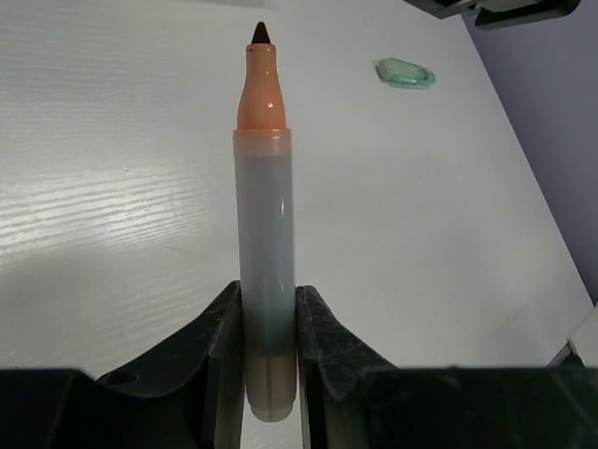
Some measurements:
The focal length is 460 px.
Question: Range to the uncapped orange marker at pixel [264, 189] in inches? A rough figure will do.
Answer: 4 in

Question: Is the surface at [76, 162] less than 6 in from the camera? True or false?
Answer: false

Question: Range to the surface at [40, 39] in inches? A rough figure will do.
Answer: 10 in

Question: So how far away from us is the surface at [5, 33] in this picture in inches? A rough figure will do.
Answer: 10 in

